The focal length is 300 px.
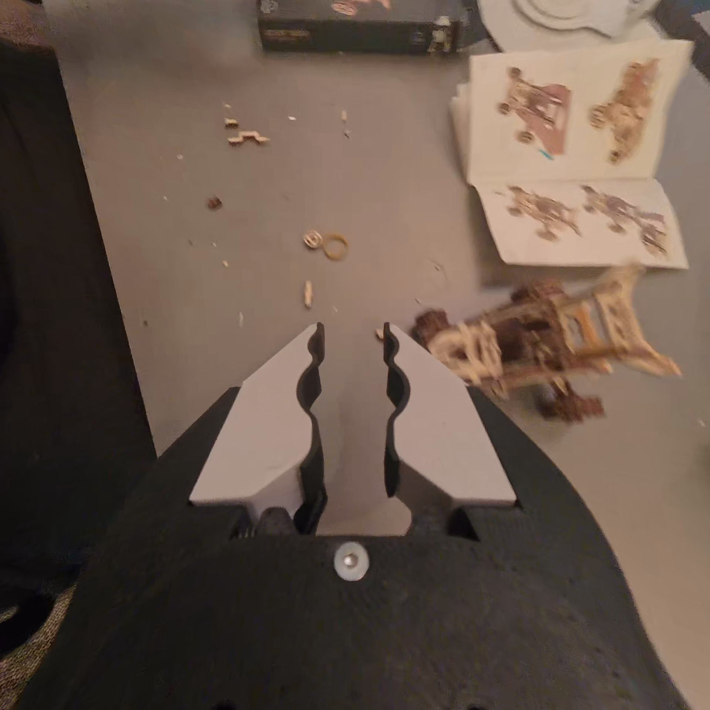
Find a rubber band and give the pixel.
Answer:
[335, 246]

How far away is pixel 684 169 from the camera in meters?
0.27

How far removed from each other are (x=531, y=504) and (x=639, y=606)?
215 millimetres

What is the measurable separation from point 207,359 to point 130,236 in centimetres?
11.5

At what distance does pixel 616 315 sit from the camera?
0.472 feet

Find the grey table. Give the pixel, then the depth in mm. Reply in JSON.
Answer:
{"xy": [173, 173], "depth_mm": 238}

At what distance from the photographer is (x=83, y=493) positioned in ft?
0.65

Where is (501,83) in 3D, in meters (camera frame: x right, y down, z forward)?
(0.113, -0.210, 0.230)

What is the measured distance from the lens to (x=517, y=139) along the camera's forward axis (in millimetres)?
241

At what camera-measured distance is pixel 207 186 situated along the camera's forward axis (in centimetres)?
23.7

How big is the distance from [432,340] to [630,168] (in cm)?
25.4

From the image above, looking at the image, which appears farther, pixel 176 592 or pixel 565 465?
pixel 565 465

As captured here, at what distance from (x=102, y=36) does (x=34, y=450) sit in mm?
358

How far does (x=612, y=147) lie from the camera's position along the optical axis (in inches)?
9.82

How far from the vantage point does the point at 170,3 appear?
0.28 m

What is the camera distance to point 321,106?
0.26 meters

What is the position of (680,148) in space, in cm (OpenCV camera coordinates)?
(29.8, -18.9, 27.3)

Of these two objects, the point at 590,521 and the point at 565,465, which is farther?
the point at 565,465

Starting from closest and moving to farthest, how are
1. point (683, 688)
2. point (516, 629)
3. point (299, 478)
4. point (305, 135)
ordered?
1. point (516, 629)
2. point (299, 478)
3. point (683, 688)
4. point (305, 135)
